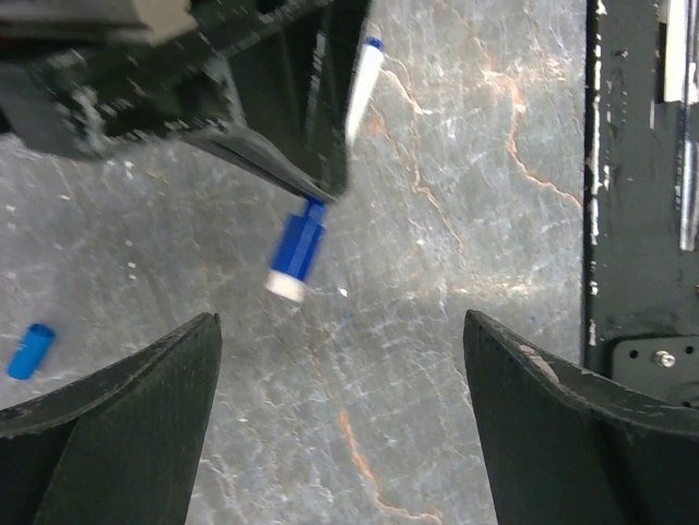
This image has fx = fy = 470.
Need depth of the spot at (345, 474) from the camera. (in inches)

The depth is 12.5 inches.

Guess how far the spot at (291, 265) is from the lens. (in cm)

17.6 centimeters or so.

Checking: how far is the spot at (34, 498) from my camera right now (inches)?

Around 2.4 inches.

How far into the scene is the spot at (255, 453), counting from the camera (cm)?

Maybe 31.1 centimeters.

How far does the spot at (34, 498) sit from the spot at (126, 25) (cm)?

I get 6.5 centimeters.

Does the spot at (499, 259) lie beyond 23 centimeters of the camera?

yes

